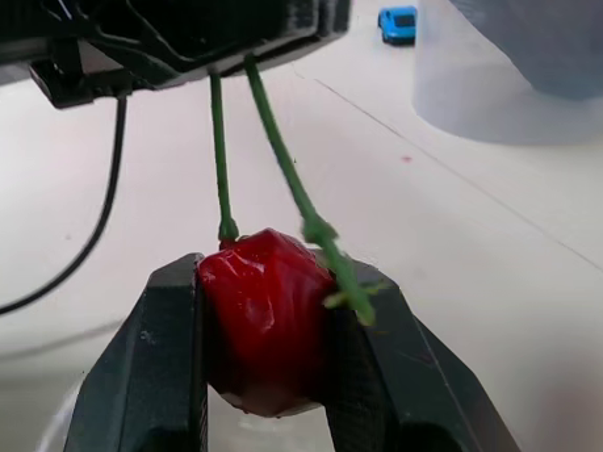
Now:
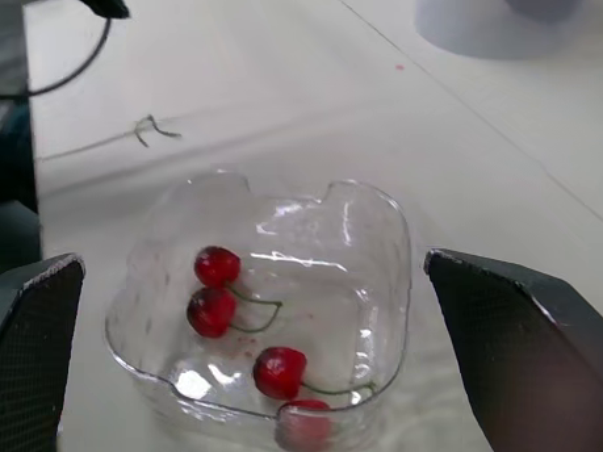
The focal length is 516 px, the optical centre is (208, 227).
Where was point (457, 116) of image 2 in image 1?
[490, 220]
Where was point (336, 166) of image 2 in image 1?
hidden
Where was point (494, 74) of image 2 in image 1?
[521, 164]
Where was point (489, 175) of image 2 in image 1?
[557, 305]
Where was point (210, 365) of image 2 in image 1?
out of view
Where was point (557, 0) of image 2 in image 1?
[590, 74]
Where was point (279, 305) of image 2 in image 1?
out of view
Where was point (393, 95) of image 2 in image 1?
[400, 194]
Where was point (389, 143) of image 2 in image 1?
[408, 261]
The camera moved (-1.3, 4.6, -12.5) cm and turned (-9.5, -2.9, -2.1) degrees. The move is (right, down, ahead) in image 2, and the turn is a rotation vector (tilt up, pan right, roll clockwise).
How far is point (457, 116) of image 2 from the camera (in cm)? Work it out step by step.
Match in image 1: (490, 220)
Lens distortion: small
Without the rotation = (490, 220) rotated by (9.5, 2.9, 2.1) degrees = (531, 143)
Shift in x = 531 - 457 = 74 px
Pixels from centre = 531 - 208 = 323 px
Depth = (focal length * move right - pixels from centre * move ahead) / shift = (516 * (-1.3) - 323 * (-12.5)) / 74 = (-670.8 - (-4037.5)) / 74 = 3366.7 / 74 = 45.5 cm
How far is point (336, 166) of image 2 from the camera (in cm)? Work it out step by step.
Match in image 1: hidden, so can't triangulate
Estimated depth ~ 43.6 cm
